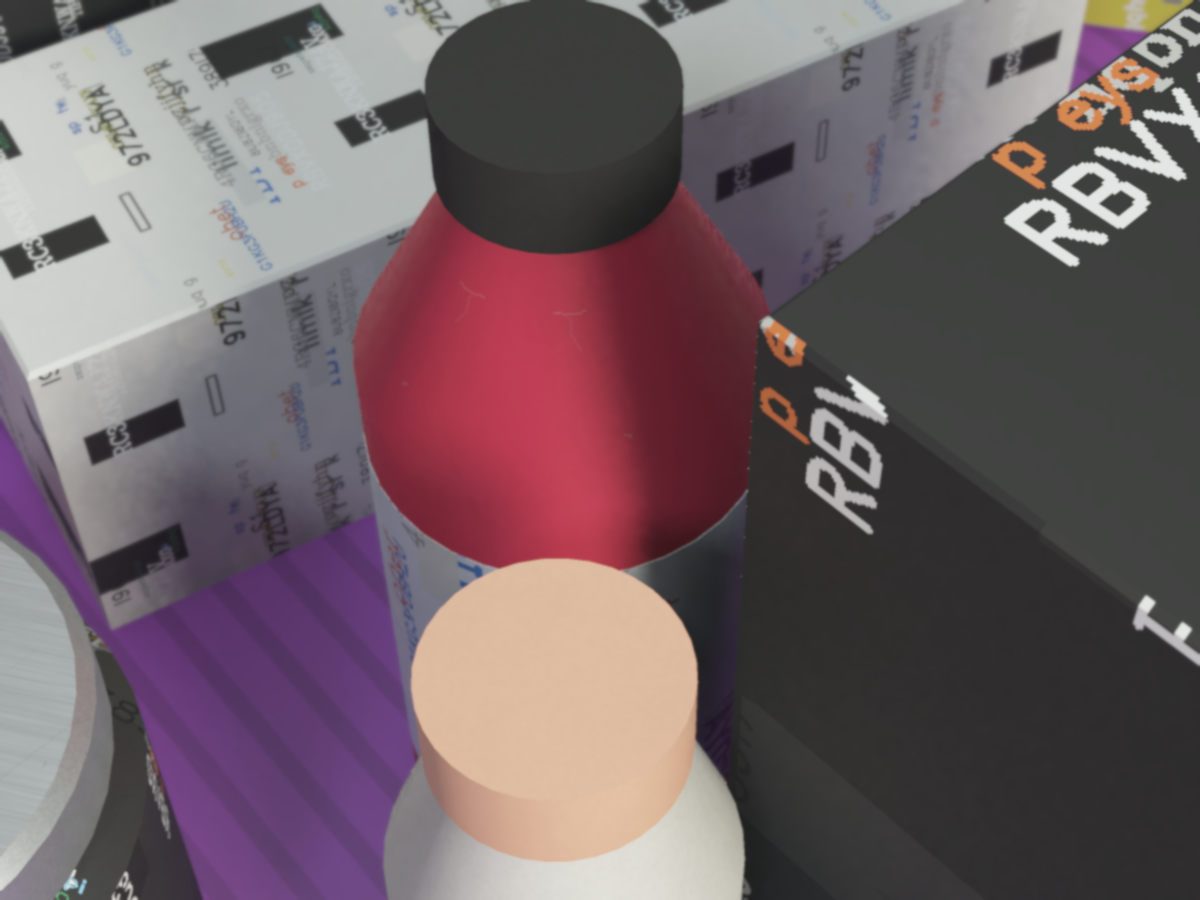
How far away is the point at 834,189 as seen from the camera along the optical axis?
39.9cm

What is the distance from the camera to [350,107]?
36.4cm

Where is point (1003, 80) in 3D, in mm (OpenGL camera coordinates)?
(75, 69, -402)

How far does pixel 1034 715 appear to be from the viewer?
0.212 meters

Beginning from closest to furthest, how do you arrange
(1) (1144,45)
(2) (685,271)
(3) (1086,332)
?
(3) (1086,332) → (1) (1144,45) → (2) (685,271)

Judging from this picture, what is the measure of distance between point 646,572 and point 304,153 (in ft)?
0.371

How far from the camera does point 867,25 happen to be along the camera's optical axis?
37.5cm

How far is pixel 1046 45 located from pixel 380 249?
137 millimetres

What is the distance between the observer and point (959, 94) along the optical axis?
39.8cm

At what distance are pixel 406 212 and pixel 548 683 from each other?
0.139 metres

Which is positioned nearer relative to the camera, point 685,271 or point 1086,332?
point 1086,332

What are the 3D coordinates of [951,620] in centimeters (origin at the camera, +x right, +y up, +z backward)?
(3.5, -1.7, -21.4)

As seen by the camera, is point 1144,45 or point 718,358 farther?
point 718,358

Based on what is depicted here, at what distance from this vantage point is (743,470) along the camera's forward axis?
0.282m

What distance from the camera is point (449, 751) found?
222 mm

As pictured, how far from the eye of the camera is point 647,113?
24.7 centimetres

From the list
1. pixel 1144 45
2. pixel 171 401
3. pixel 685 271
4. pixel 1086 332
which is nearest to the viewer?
pixel 1086 332

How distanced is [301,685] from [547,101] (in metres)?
0.156

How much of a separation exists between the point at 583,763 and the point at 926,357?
54mm

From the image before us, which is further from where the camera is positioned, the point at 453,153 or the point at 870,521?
the point at 453,153

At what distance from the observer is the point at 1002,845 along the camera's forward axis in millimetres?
232

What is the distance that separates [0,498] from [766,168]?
0.501 feet

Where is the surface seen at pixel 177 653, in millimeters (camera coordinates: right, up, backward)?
(-74, -35, -378)
